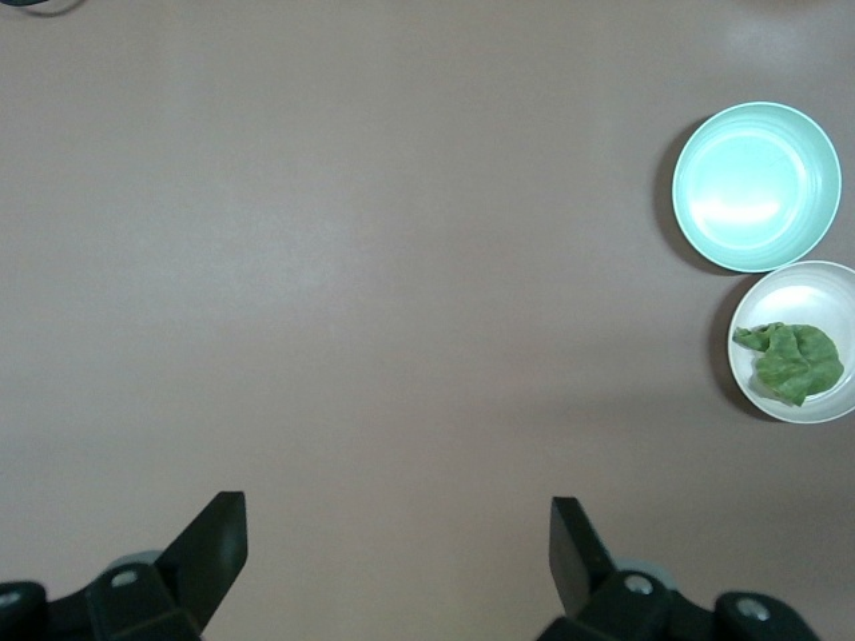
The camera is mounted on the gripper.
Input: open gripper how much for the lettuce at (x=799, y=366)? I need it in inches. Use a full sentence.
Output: From the image, the width of the lettuce at (x=799, y=366) is estimated at 3.7 in.
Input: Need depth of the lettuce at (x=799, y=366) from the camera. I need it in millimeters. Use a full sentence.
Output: The camera is separated from the lettuce at (x=799, y=366) by 616 mm.
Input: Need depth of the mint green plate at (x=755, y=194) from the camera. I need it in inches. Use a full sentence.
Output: The estimated depth of the mint green plate at (x=755, y=194) from the camera is 24.6 in.
